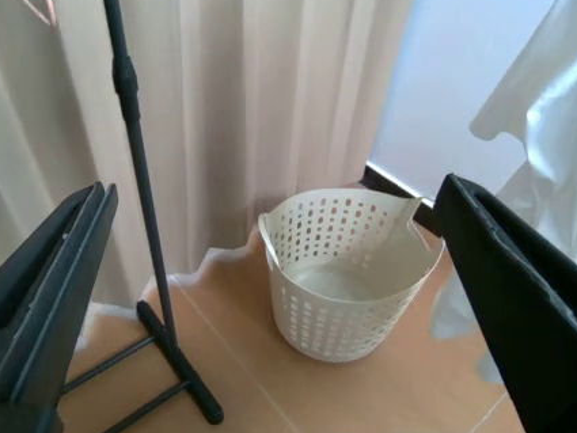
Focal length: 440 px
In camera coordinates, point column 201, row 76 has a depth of 0.94 m.
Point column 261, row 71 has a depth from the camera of 1.02 m.
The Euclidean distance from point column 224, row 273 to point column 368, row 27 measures 0.80 m.
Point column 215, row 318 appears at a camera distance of 1.25 m.
